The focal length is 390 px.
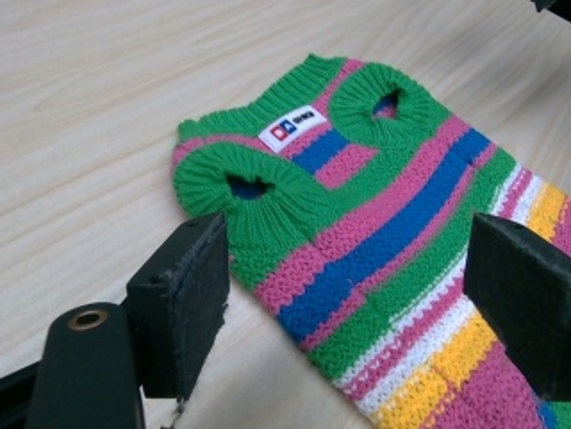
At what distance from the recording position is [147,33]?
249mm

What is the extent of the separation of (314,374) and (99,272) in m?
0.09

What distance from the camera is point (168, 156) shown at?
0.20m

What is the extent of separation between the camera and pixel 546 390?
7.0 centimetres

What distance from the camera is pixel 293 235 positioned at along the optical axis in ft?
0.53

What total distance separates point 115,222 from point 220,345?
0.233ft

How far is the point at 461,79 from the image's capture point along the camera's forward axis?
0.27 meters

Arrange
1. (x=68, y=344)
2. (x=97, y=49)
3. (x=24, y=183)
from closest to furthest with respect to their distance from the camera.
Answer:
(x=68, y=344)
(x=24, y=183)
(x=97, y=49)

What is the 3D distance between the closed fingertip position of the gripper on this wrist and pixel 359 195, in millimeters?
75

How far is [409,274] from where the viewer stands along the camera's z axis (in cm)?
16.6

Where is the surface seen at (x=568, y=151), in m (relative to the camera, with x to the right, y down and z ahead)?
(0.183, -0.041, 0.236)

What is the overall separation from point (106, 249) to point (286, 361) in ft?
0.28

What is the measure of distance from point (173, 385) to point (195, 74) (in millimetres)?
199

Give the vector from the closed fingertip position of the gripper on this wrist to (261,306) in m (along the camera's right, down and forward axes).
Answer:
(-0.028, 0.030, 0.045)

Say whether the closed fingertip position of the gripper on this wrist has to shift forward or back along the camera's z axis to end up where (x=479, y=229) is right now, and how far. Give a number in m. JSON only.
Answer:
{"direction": "back", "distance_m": 0.019}

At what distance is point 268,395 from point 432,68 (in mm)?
239

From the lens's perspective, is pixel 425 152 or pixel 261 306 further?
pixel 425 152

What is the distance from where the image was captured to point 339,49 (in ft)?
0.87

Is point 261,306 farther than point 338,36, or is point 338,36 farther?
point 338,36

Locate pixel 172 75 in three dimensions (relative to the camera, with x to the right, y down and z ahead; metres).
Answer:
(-0.065, -0.080, 0.229)

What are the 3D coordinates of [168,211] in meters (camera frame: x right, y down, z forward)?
(-0.052, -0.001, 0.178)

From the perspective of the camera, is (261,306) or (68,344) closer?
(68,344)

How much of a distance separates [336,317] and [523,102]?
219mm

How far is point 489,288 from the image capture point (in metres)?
0.09

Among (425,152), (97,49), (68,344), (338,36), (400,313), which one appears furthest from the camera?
(338,36)

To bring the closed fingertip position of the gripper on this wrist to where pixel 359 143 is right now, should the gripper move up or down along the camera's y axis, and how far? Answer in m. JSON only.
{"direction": "up", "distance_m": 0.045}

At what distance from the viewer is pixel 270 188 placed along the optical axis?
0.580ft
